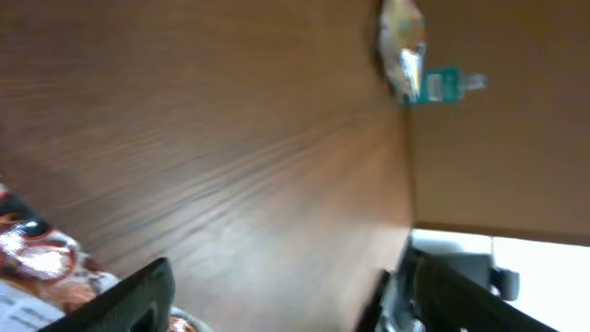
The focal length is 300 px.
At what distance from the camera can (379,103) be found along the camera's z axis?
1.919 ft

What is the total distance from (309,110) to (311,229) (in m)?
0.139

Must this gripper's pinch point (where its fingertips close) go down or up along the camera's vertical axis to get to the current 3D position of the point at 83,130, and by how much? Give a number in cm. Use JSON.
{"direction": "up", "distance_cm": 5.2}

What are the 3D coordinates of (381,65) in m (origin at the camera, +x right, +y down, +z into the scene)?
(0.172, -0.202, 0.599)

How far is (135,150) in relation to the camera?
17.4cm

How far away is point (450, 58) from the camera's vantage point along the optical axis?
0.744 metres

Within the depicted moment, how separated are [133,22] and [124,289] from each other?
161mm

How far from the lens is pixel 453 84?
2.120 feet

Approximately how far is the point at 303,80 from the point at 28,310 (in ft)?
0.952

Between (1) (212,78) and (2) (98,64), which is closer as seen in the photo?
(2) (98,64)

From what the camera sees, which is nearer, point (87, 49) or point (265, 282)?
point (87, 49)

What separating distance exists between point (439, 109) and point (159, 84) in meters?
0.772

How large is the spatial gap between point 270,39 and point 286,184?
0.468 ft

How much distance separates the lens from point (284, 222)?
0.996 feet

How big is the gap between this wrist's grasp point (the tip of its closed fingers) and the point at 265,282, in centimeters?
19.9

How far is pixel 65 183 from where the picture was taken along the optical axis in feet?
0.474

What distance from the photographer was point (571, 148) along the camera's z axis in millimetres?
679

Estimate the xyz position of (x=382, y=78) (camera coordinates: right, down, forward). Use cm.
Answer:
(17.6, -17.7, 60.5)

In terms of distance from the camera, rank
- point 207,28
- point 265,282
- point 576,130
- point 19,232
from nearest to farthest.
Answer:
point 19,232 < point 207,28 < point 265,282 < point 576,130

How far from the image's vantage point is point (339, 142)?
1.384 feet

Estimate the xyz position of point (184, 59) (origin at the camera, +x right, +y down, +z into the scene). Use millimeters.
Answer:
(-75, -73, 203)

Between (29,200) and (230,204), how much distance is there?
0.417ft

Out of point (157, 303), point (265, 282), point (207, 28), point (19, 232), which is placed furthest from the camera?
point (265, 282)

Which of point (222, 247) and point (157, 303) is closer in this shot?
point (157, 303)

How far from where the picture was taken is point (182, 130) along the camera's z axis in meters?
0.201

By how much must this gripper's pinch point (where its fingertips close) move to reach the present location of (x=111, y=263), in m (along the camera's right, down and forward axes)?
(-0.099, 0.019, 0.066)

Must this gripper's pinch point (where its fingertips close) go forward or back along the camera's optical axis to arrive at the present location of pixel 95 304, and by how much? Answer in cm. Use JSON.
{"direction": "back", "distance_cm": 3.1}
